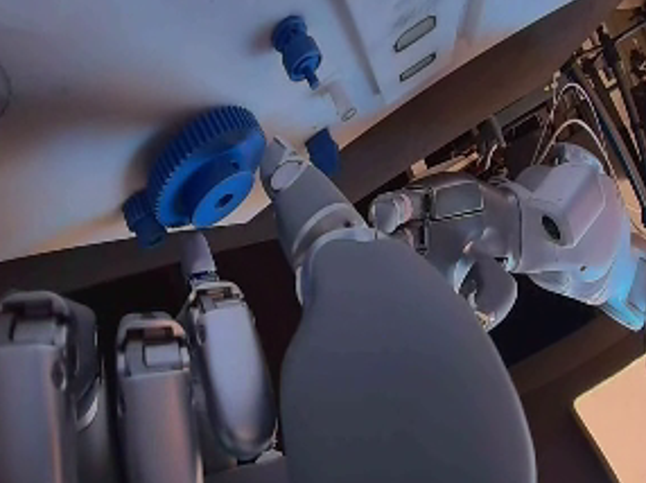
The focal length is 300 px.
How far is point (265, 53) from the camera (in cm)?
10.2
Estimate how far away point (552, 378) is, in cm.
199.9
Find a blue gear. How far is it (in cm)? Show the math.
Location: (206, 170)
Endpoints: (157, 219), (256, 120)
Size in the image = √((256 - 157)² + (219 - 120)²) = 140 px
True size ≈ 5.7 cm
Distance = focal length × true size / size in the image = 300 × 5.7 / 140 = 12.2 cm
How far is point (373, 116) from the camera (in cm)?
21.7
